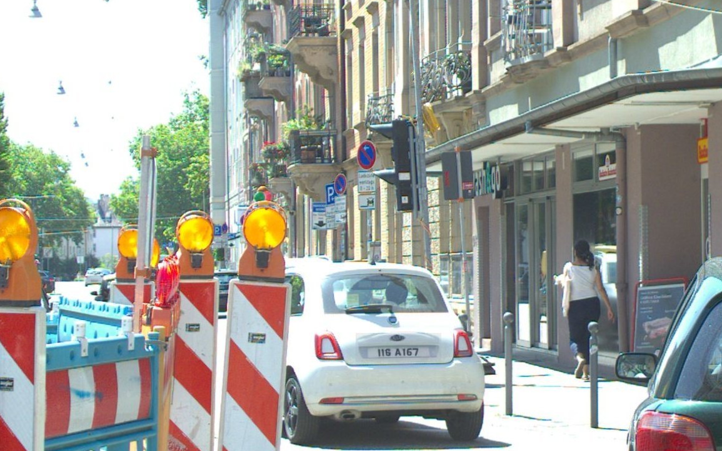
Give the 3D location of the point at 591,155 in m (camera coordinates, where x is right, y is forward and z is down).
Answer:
(3.35, 31.05, -1.01)

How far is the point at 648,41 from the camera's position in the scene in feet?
89.1

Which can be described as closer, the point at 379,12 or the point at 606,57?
the point at 606,57

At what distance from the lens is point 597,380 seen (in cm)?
2521

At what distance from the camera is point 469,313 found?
17.2 meters

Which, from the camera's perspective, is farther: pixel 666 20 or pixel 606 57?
pixel 606 57

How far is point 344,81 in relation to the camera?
73.1 m

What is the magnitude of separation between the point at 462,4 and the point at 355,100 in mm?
26134

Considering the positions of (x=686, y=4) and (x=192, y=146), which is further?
(x=686, y=4)

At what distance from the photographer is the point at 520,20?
38488 millimetres

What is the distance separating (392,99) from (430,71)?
8020mm

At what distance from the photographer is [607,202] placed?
29373 millimetres

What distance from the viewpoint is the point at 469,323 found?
56.3ft

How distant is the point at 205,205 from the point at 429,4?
129 feet

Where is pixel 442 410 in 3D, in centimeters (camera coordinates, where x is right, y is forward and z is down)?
(64, 1684, 145)

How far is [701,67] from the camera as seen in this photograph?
969 inches

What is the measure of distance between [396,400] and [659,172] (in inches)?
399

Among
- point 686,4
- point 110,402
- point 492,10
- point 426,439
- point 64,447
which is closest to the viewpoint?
point 64,447

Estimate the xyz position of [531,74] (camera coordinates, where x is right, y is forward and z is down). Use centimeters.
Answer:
(287, 3593, -251)

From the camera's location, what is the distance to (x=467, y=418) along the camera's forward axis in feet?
58.0

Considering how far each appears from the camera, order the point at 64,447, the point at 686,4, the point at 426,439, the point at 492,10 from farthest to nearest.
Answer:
the point at 492,10 > the point at 686,4 > the point at 426,439 > the point at 64,447

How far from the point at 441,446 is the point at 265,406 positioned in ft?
18.1

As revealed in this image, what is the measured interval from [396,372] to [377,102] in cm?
4602
